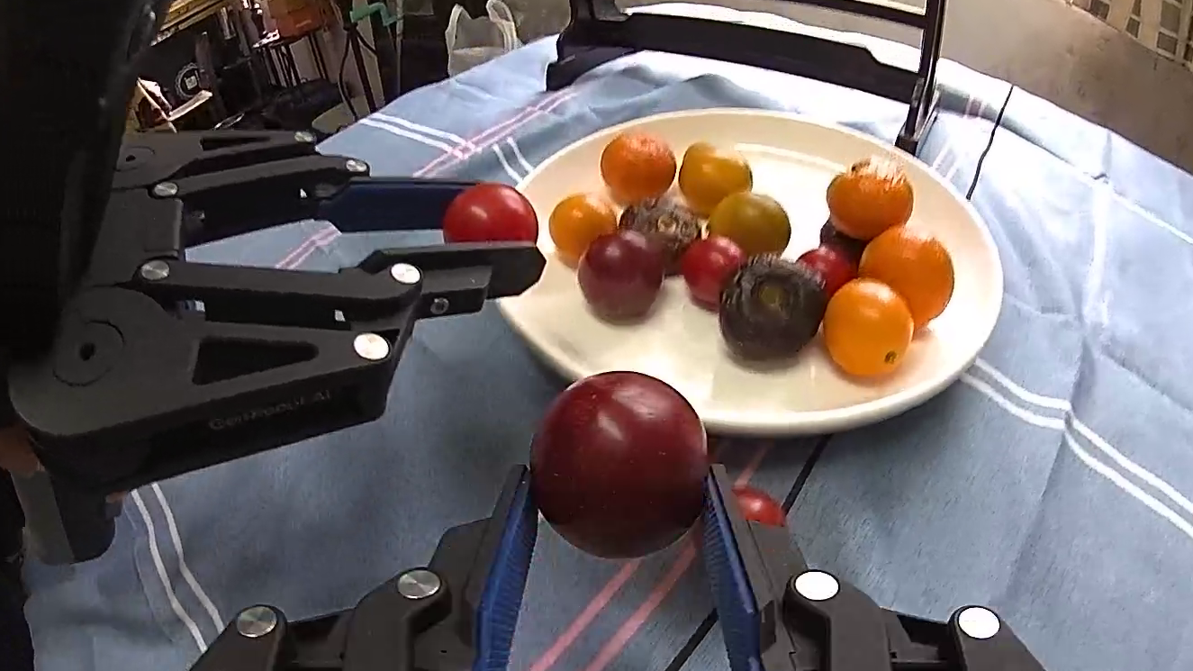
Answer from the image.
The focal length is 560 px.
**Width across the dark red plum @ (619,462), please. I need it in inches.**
1.4 inches

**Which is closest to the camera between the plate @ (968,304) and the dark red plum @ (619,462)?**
the dark red plum

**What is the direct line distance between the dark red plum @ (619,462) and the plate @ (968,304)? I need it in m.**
0.199 metres

